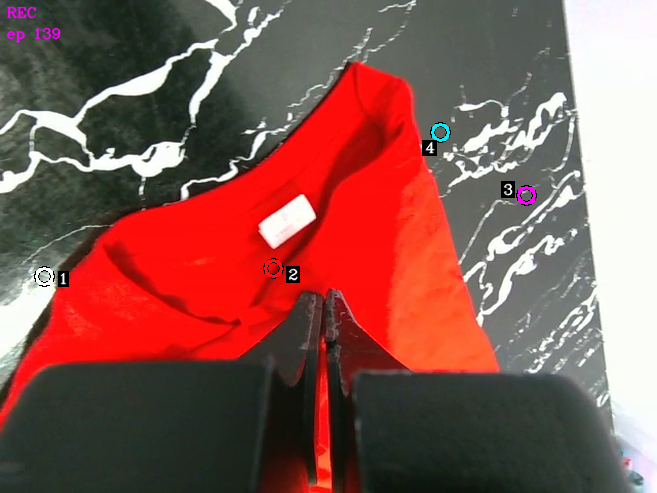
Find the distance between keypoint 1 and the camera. approx. 157 mm
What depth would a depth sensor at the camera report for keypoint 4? approx. 231 mm
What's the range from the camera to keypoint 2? approx. 206 mm
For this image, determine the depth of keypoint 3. approx. 291 mm
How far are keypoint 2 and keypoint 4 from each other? approx. 123 mm
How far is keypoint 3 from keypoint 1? approx. 295 mm
